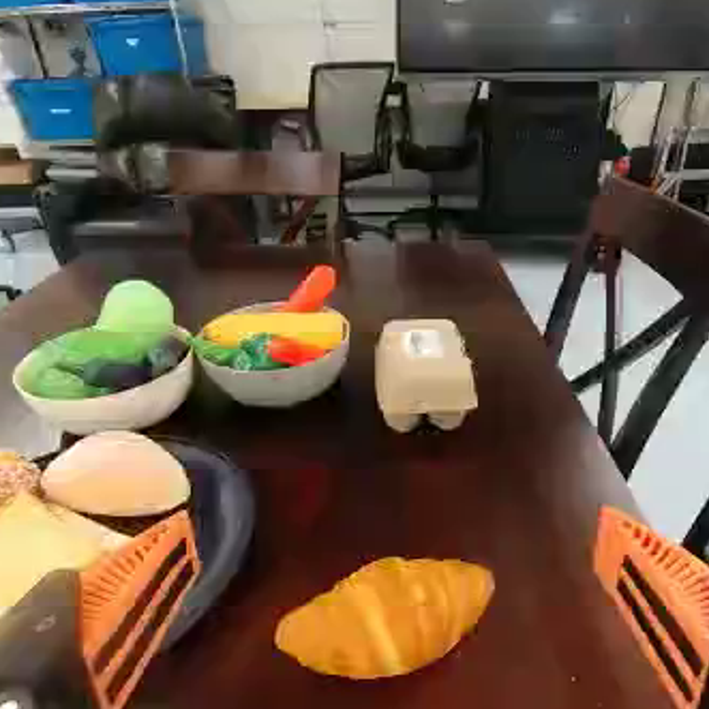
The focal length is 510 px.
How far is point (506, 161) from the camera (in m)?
2.76
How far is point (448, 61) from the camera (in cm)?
247.8
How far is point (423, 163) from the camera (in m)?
3.09
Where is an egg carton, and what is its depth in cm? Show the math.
Pixel: (423, 375)
Opposite edges: (375, 375), (474, 375)
Size in pixels = 474 - 375 = 99 px
Actual size ~ 9.3 cm
Distance = focal length * actual size / size in pixels = 510 * 9.3 / 99 = 47.9 cm
